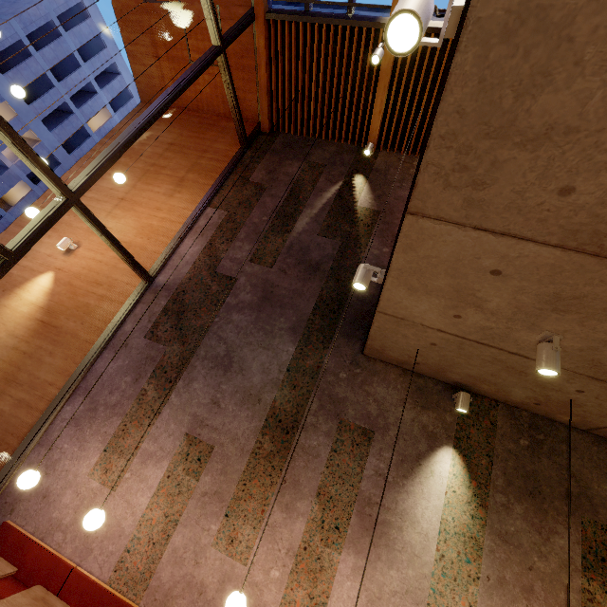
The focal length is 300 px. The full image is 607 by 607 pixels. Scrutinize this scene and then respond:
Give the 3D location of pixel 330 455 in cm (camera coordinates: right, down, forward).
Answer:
(36, 206, 410)

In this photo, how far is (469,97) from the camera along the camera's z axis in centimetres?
138

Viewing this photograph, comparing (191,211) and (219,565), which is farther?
(191,211)

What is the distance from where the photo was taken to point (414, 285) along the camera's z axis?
2.73m

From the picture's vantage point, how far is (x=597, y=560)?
134 inches

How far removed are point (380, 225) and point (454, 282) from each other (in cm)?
369

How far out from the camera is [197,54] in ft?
23.8

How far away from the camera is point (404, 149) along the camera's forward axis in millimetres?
6895

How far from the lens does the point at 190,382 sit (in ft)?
15.5

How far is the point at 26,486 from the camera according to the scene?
11.0 feet

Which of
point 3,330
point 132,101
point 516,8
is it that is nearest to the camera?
point 516,8

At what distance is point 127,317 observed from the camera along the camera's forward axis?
534 centimetres

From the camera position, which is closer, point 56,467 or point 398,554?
point 398,554

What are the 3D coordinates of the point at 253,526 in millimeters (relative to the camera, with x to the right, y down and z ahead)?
(-622, 2789, 3789)

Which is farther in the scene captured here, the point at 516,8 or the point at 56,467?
the point at 56,467

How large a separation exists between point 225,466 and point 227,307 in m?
2.45

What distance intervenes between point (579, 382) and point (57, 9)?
35751mm

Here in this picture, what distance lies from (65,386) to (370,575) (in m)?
5.02

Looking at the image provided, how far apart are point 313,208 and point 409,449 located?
464 cm

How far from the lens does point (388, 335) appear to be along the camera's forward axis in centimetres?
380

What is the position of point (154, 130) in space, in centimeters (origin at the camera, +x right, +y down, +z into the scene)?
(-392, -454, 796)

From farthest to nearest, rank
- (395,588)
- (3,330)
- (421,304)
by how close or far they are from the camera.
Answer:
1. (3,330)
2. (395,588)
3. (421,304)

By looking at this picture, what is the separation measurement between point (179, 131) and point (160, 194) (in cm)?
230
